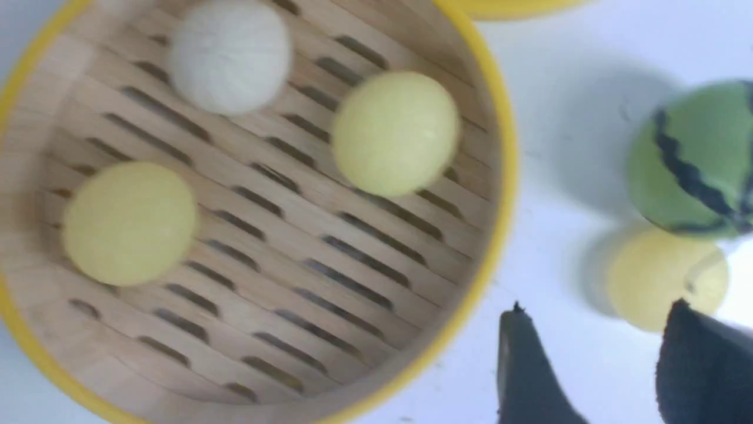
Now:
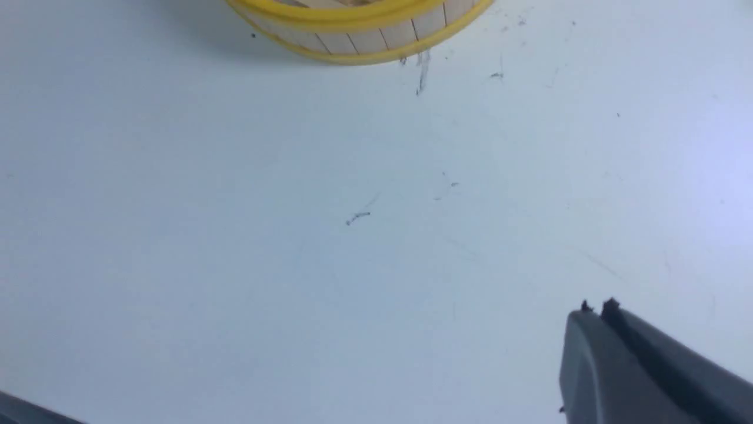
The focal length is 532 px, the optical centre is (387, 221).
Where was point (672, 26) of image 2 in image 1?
[597, 397]
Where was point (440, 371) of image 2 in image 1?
out of view
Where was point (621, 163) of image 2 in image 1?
out of view
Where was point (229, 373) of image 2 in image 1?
out of view
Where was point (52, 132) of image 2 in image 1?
out of view
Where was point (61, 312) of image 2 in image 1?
out of view
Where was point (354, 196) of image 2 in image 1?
out of view
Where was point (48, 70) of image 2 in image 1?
out of view
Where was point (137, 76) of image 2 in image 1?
out of view
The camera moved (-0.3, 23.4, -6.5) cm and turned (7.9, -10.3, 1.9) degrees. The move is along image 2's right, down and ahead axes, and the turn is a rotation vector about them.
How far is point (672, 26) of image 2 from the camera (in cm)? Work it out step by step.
In image 1: (597, 397)
Lens distortion: small
Without the rotation = (597, 397) rotated by (-7.9, 10.3, -1.9) degrees = (743, 496)
Parallax in y = 496 − 26 = 470 px
Pixels from centre = 496 − 221 = 275 px
Depth = (focal length × move down − pixels from centre × move ahead) / parallax = (532 × 23.4 − 275 × (-6.5)) / 470 = (12448.8 − (-1787.5)) / 470 = 14236.3 / 470 = 30.3 cm
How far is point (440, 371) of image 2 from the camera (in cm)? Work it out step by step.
In image 1: out of view, so can't triangulate
Estimated depth ≈ 32.0 cm
